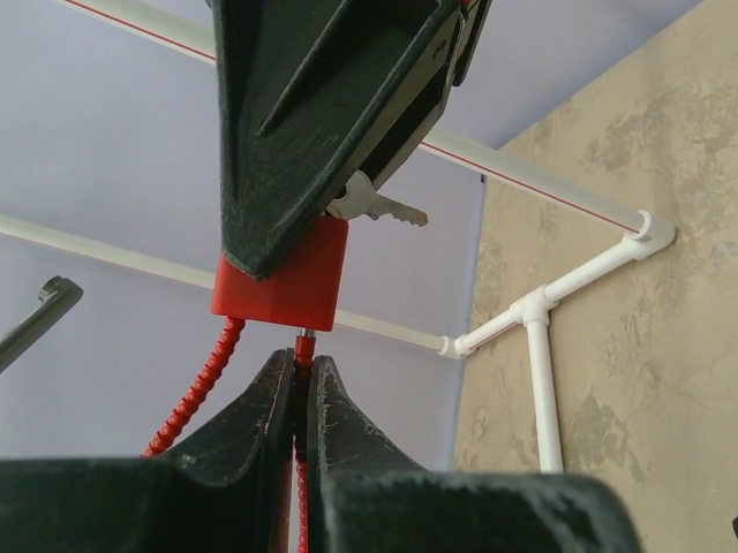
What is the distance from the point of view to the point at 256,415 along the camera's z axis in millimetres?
91

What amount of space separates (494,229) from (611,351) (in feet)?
1.20

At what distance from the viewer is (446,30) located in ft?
0.39

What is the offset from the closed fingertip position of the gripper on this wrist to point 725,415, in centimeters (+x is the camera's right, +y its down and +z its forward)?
(34.1, 10.0, 32.2)

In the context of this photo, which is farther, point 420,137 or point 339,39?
point 420,137

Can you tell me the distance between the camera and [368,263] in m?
0.87

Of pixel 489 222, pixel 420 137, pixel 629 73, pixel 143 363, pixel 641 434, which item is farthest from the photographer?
pixel 489 222

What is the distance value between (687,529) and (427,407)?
427 mm

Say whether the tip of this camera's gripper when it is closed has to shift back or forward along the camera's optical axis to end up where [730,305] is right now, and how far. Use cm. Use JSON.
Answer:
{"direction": "forward", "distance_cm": 34.9}

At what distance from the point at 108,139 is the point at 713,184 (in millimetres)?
780

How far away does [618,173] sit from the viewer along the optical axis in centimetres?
68.0

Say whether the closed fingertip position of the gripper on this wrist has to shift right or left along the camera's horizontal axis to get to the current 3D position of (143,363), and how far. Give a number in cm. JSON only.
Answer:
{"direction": "left", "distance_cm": 29.2}

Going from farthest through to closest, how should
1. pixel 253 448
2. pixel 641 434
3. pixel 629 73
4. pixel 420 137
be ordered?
pixel 629 73
pixel 641 434
pixel 420 137
pixel 253 448

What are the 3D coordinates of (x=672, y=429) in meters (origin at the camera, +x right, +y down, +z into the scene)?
(0.299, 0.151, 0.508)

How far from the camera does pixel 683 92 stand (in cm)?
62.6

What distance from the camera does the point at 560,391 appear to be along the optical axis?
653 mm

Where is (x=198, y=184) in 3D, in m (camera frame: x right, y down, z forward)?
(-0.265, -0.143, 0.753)

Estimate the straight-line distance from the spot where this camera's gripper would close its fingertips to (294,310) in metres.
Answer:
0.03

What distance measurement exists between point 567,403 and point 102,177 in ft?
2.33

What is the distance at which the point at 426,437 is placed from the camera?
32.84 inches

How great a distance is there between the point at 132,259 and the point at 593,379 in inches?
24.48

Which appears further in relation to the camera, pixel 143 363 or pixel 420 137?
pixel 143 363

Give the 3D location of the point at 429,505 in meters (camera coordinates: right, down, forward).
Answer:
(0.004, 0.015, 0.032)

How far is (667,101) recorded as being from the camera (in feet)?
2.11

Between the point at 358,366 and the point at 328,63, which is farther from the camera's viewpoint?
the point at 358,366

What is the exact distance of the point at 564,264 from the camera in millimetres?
722

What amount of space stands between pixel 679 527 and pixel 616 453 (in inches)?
3.60
